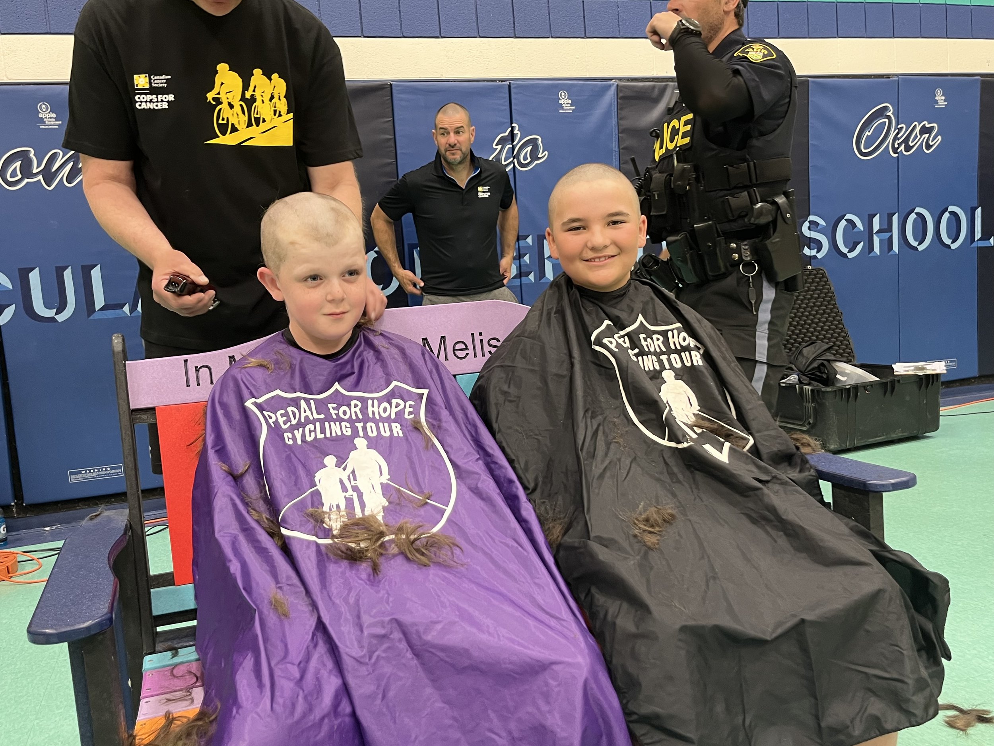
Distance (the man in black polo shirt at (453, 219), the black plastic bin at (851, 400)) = 159cm.
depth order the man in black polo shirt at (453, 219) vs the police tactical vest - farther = The man in black polo shirt.
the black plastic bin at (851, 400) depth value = 436cm.
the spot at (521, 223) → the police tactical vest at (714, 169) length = 149cm.
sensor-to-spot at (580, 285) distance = 262cm.
